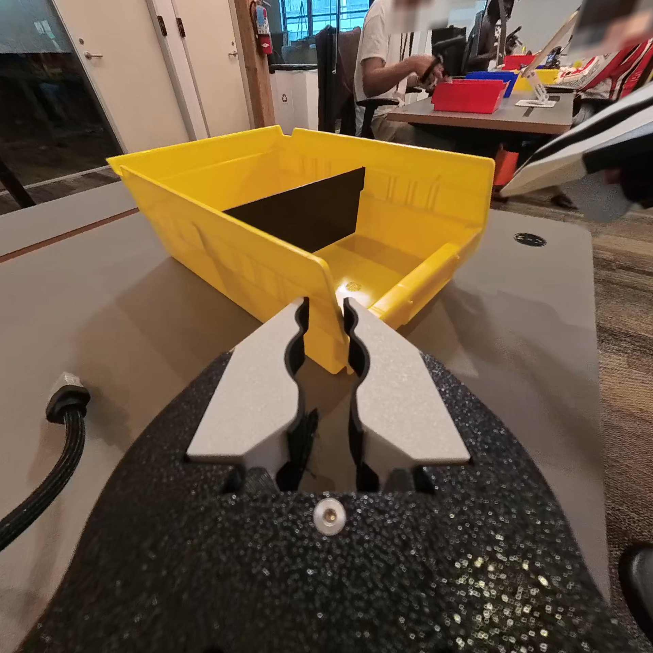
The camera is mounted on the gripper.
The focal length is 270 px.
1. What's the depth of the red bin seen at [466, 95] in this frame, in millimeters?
The red bin seen at [466, 95] sits about 1236 millimeters away.
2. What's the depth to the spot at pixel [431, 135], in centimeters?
That's 140.0 centimeters.
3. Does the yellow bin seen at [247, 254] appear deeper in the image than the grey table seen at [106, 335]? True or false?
false
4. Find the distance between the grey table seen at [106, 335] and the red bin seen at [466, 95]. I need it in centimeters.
Around 166.6 centimeters, point to point.
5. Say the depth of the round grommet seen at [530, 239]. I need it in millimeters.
I'd say 338 millimeters.
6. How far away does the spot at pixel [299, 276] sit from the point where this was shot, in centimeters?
Looks like 14.4 centimeters.
